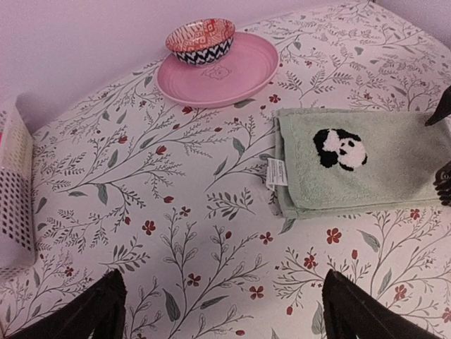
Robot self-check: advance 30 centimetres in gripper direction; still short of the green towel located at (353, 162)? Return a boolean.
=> False
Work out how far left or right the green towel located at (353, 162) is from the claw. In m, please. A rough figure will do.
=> Looks like 0.15 metres to the right.
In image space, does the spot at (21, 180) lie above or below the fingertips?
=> The spot at (21, 180) appears above the fingertips in the camera image.
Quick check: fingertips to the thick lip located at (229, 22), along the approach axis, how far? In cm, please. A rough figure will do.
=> Roughly 36 centimetres ahead of the tips.
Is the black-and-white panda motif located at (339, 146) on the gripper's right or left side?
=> It's right for the black-and-white panda motif located at (339, 146).
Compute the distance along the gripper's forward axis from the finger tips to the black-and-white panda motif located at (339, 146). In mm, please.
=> I'd say 186 millimetres.
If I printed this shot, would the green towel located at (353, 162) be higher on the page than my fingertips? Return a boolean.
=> True.
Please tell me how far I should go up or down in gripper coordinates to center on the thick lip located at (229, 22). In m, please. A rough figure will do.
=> The TCP, moving up or down in the gripper's frame to center on the thick lip located at (229, 22), needs to go 0.15 metres up.
